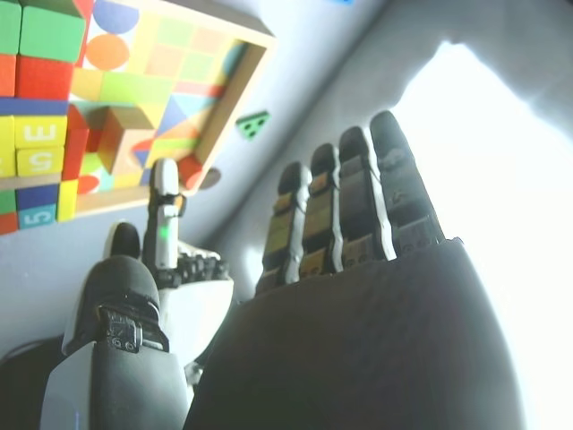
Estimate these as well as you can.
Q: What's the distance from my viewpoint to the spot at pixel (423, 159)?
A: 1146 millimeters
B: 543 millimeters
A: B
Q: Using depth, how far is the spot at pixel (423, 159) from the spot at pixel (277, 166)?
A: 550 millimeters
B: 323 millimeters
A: B
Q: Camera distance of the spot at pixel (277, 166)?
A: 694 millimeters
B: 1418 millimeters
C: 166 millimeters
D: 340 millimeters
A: A
